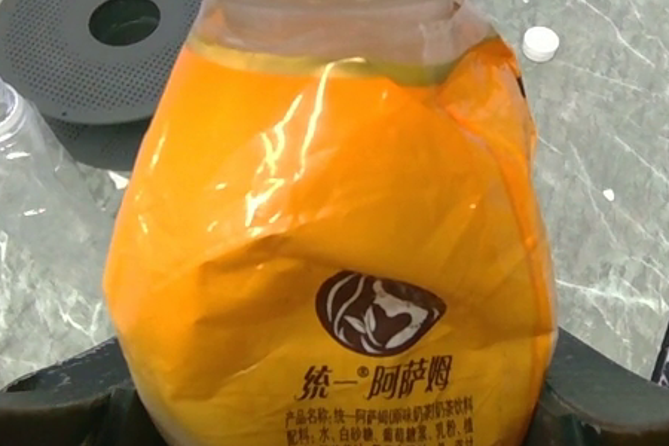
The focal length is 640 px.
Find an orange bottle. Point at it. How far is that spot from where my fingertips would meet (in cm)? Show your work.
Where the fingertips would meet: pixel (368, 269), depth ~ 14.9 cm
Orange bottle: pixel (329, 283), depth ~ 6.1 cm
Ahead = object depth - fingertip depth = 6.1 - 14.9 = -8.8 cm
Right of the fingertips ~ 0.0 cm
Down from the fingertips ~ -0.9 cm
Total distance = sqrt(ahead**2 + right**2 + down**2) = sqrt((-8.8)**2 + 0.0**2 + (-0.9)**2) = 8.8 cm
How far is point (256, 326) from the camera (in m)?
0.06
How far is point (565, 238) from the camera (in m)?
0.49
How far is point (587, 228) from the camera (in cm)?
49.8
